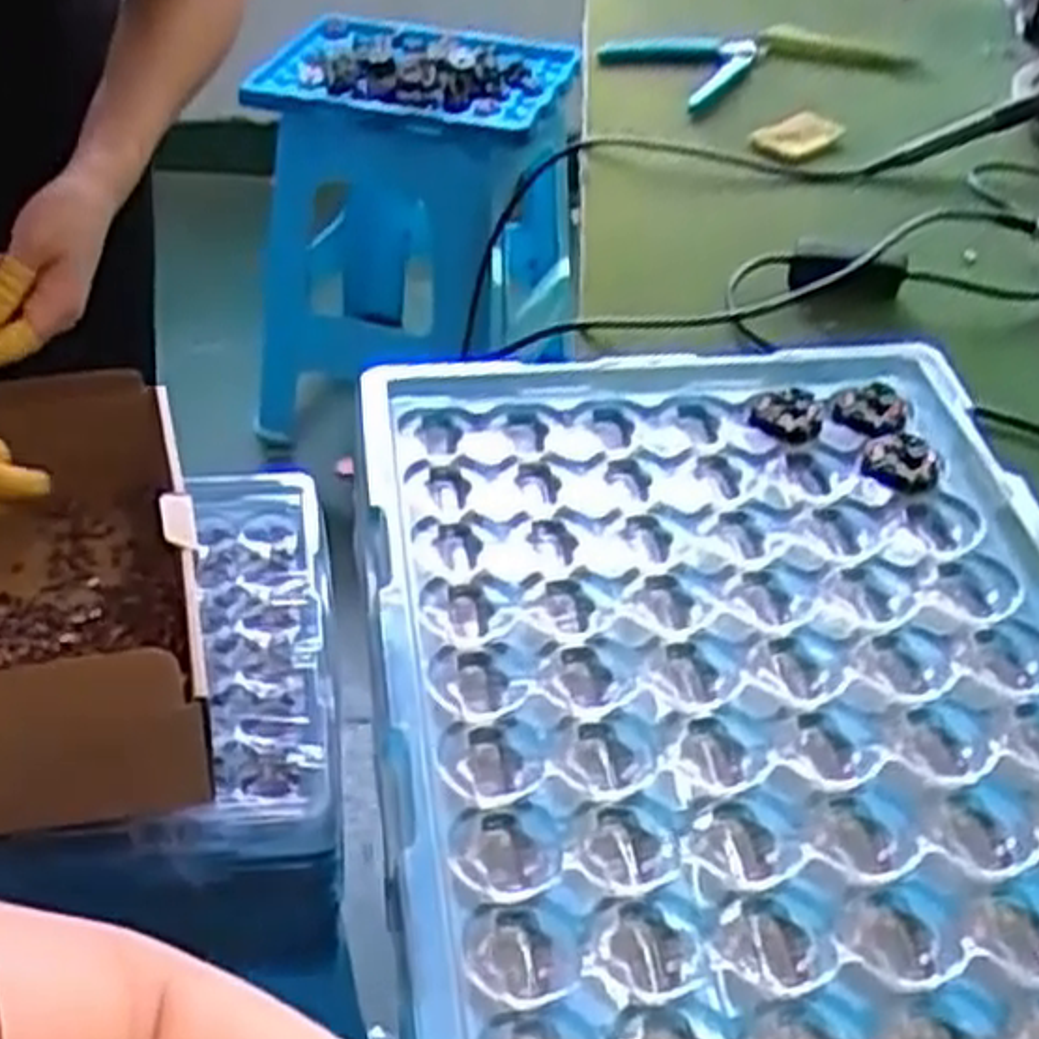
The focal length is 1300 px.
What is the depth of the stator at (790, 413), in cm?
60.2
